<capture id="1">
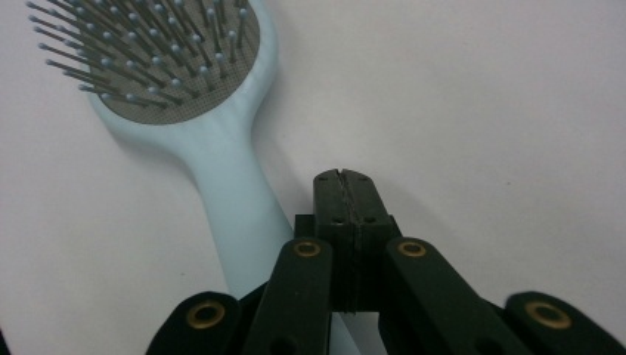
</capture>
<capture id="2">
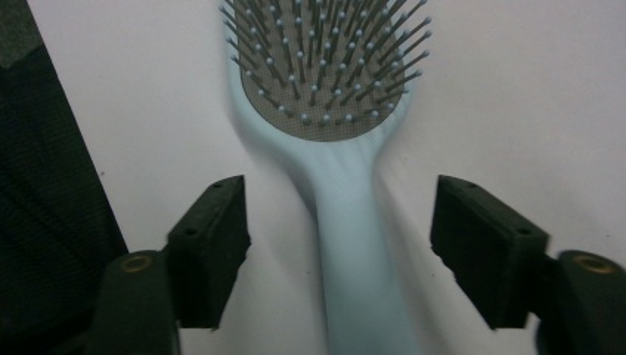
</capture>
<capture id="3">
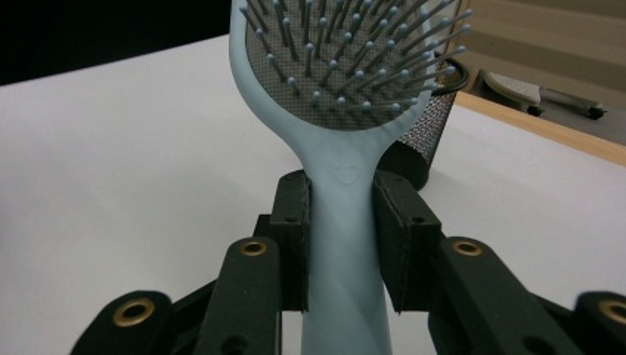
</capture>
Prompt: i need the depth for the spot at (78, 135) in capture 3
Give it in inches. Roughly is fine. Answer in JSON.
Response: {"estimate_in": 12}

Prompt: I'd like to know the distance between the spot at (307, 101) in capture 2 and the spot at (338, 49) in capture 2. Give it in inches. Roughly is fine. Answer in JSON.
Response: {"estimate_in": 1}

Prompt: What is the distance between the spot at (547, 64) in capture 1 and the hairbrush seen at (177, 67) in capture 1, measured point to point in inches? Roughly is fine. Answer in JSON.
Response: {"estimate_in": 6}

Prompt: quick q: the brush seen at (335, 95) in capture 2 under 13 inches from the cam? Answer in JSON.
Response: {"estimate": true}

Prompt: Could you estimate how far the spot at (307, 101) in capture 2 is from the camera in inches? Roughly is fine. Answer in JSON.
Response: {"estimate_in": 5}

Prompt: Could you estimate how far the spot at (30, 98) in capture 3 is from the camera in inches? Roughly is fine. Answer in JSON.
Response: {"estimate_in": 14}

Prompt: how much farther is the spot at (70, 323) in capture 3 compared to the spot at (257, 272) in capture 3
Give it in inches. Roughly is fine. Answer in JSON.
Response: {"estimate_in": 5}

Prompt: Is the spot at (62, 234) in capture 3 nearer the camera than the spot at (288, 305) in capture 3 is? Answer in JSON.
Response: {"estimate": false}

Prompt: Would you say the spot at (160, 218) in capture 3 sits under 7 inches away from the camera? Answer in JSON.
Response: {"estimate": false}

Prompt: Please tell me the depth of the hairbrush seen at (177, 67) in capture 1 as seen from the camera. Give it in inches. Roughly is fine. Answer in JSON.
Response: {"estimate_in": 4}

